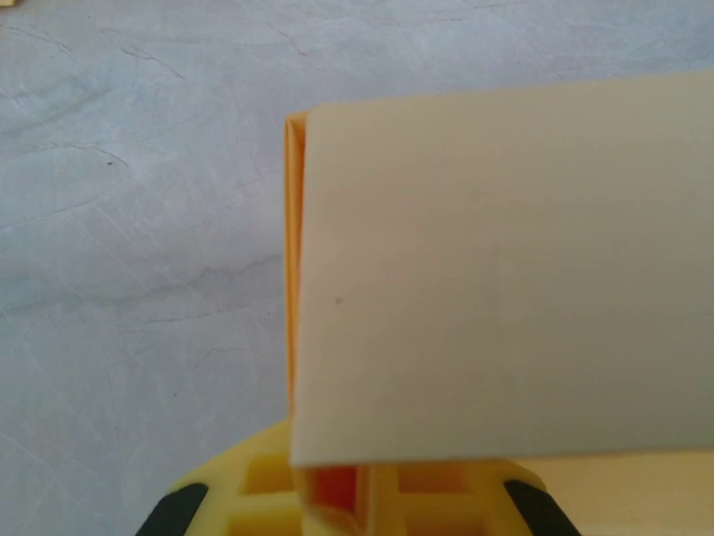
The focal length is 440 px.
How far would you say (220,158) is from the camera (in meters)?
0.19

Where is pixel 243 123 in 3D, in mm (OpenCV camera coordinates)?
(-49, -67, 199)

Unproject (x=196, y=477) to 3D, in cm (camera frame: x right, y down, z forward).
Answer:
(-2.3, 3.1, 6.4)

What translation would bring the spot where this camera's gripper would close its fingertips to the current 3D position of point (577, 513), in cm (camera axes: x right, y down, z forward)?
(6.1, 3.1, 2.6)

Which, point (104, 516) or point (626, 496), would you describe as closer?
point (626, 496)

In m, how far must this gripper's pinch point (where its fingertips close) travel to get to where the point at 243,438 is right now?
0.07

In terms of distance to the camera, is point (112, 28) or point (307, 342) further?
point (112, 28)

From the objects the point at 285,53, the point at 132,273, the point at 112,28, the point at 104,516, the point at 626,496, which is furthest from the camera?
the point at 112,28

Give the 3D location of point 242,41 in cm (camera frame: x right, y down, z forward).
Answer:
(-5.5, -11.6, 22.2)

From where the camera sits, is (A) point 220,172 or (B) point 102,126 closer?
(A) point 220,172

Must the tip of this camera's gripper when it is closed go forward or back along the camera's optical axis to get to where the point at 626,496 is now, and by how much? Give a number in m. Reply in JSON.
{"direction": "forward", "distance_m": 0.025}

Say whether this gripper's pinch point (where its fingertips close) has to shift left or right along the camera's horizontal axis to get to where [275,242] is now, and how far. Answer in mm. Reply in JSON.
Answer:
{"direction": "left", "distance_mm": 30}

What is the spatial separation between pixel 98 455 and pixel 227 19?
0.21 metres

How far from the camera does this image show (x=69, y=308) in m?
0.17

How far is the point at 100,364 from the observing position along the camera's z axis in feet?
0.53

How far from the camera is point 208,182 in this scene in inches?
7.43

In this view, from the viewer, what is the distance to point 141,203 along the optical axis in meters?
0.19

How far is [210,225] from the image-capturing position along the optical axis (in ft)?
0.59

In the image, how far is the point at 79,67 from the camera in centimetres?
23.6

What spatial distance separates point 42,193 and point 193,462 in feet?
0.49

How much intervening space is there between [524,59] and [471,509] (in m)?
0.19

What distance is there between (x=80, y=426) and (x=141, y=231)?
0.08 meters

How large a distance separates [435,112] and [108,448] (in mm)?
154

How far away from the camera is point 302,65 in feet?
0.68

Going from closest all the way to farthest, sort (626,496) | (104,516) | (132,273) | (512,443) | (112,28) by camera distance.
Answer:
(512,443) → (626,496) → (104,516) → (132,273) → (112,28)

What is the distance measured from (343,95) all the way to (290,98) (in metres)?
0.03

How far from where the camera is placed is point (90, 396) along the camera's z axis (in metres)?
0.16
